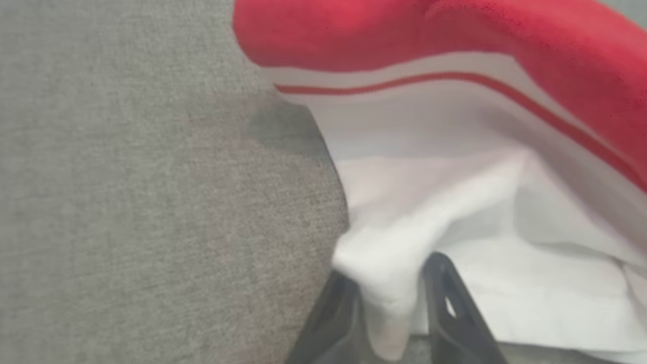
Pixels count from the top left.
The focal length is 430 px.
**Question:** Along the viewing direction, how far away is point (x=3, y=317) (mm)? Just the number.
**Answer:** 102

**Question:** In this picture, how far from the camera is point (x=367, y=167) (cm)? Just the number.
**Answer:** 13.3

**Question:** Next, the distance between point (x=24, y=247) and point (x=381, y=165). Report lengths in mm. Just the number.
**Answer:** 93

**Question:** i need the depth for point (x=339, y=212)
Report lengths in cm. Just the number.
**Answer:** 12.8

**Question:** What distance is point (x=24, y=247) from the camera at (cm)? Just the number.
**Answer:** 11.2

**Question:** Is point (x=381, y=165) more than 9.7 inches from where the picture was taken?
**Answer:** No.

